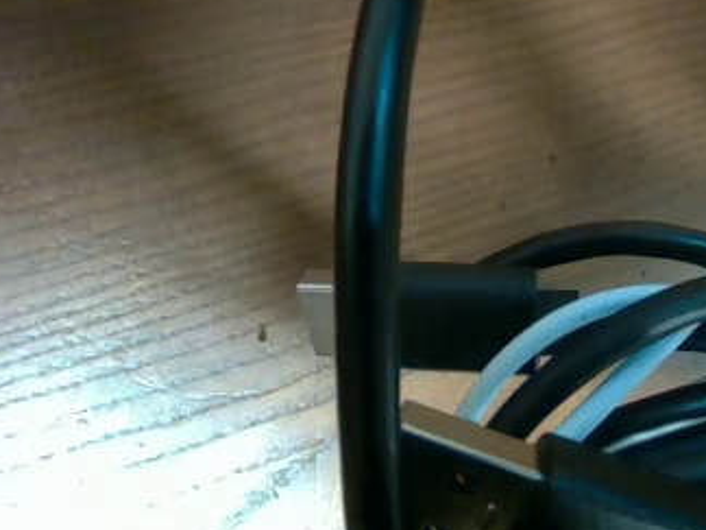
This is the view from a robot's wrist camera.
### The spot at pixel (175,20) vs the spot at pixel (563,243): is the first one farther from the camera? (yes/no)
No

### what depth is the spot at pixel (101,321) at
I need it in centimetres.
Roughly 18.1 centimeters

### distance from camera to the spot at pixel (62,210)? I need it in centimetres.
Roughly 17.5 centimeters

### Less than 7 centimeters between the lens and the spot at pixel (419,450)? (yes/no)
No

